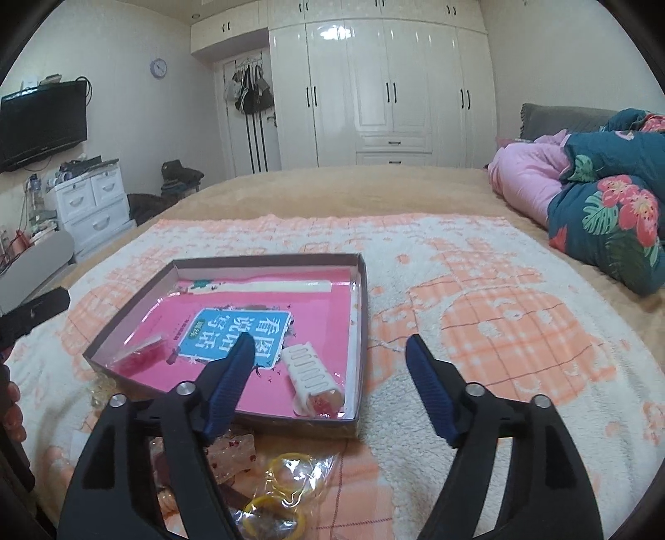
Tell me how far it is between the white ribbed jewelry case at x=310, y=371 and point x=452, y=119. around 2825 millimetres
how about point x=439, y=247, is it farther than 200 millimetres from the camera yes
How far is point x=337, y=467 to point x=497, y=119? around 3118 millimetres
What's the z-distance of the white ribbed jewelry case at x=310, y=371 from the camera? around 171 millimetres
